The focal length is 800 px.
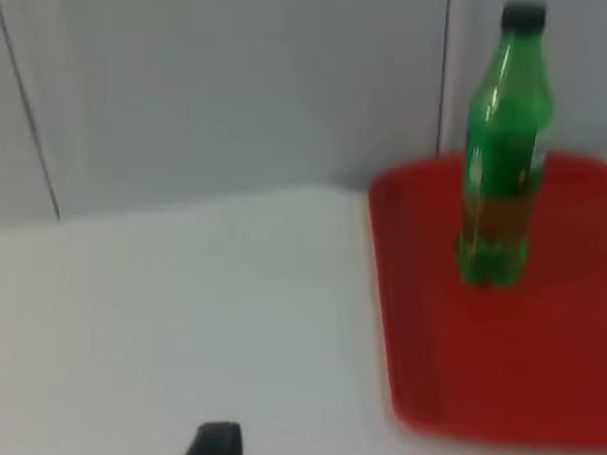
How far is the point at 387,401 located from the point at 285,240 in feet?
0.729

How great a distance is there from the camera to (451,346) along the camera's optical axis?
62.5cm

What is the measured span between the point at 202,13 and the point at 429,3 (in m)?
0.207

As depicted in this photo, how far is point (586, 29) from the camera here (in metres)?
0.803

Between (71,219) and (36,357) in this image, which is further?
(71,219)

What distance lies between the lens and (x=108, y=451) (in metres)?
0.549

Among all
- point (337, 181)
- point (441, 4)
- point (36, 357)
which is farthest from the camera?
point (337, 181)

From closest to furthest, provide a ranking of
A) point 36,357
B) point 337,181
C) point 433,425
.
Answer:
point 433,425
point 36,357
point 337,181

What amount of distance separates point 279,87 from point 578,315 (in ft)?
1.099

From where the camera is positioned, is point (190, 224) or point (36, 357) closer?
point (36, 357)

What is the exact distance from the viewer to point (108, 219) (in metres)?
0.796

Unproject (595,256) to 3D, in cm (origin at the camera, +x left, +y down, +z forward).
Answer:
(-25.3, 2.6, 71.6)

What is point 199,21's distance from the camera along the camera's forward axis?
0.715 m

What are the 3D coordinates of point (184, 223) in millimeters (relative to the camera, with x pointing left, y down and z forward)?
(117, -4, 785)

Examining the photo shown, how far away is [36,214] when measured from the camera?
30.97 inches

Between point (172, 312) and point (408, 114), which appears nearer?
point (172, 312)

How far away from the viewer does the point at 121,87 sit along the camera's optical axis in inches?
28.84

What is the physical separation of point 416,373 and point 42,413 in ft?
0.910

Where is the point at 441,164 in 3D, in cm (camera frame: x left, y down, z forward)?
(-13.7, -6.3, 81.7)

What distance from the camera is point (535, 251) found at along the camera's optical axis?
0.726m

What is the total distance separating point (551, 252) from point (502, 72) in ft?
0.666

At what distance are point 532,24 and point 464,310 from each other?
0.227m

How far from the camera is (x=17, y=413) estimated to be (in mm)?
582
